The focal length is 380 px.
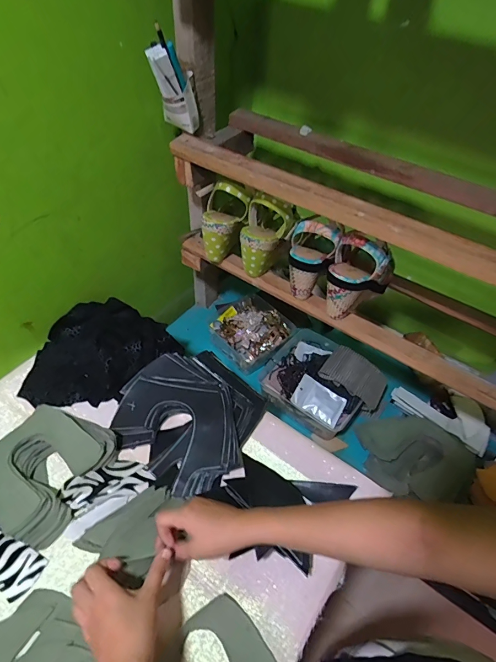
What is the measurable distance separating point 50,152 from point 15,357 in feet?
1.139

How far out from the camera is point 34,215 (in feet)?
1.842

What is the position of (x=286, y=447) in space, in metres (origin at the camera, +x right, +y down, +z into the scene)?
(0.062, 0.186, 0.605)

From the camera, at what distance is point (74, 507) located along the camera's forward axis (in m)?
0.526

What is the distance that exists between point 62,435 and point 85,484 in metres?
0.081

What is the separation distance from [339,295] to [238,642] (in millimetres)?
476

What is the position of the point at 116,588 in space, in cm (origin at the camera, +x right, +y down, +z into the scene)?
(-13.8, 27.0, 39.7)

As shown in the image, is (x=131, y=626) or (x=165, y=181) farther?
(x=165, y=181)

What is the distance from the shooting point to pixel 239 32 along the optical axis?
0.720m

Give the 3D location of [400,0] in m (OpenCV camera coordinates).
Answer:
(0.245, -0.530, 0.605)

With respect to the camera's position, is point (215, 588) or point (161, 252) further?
point (161, 252)

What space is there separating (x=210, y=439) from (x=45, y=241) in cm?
40.6

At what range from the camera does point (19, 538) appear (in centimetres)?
49.4

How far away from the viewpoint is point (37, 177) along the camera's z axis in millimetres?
542

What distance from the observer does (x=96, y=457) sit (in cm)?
55.3

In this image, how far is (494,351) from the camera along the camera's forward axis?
0.875 meters

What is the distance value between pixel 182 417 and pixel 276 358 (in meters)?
0.288

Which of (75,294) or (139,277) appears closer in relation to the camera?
(75,294)

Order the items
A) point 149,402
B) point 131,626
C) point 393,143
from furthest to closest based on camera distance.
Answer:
point 393,143 > point 149,402 > point 131,626

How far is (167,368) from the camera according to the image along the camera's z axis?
65.3 cm

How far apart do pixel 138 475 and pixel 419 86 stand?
83.7cm

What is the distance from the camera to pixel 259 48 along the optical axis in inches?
29.25

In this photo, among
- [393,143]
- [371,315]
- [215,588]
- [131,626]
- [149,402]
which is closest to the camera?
[131,626]
